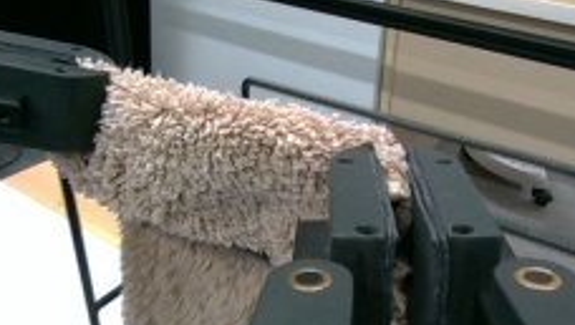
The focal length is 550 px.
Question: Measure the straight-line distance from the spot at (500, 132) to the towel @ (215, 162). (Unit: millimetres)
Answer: 1350 millimetres

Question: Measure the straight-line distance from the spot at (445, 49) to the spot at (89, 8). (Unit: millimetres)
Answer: 984 millimetres

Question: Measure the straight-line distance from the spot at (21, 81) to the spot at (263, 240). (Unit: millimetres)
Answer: 74 millimetres

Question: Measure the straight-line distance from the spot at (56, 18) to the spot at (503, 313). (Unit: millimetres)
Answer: 1770 millimetres

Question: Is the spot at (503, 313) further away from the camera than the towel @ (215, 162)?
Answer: no

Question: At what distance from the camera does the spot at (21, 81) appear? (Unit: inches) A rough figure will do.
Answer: 6 inches

